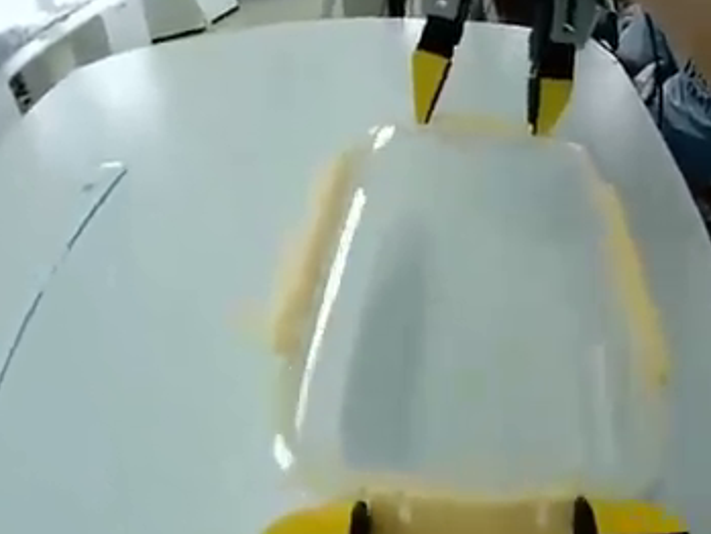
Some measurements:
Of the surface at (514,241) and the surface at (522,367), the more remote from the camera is the surface at (514,241).
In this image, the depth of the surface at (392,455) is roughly 7.4in.
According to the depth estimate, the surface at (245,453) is 8.2in from the camera.
